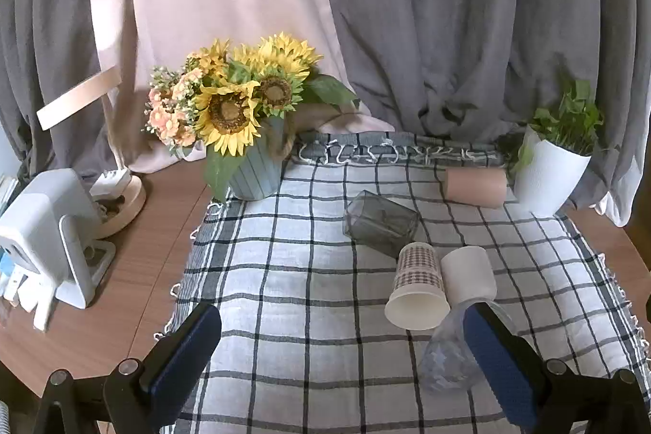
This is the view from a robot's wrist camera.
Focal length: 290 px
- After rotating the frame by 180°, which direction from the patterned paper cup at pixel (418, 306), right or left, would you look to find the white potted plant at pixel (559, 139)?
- Left
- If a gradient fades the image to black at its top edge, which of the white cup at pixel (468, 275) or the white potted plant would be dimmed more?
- The white potted plant
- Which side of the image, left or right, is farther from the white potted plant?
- Left
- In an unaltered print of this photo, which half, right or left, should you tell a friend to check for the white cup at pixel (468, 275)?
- Right
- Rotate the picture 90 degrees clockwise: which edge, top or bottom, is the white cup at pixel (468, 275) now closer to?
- Bottom
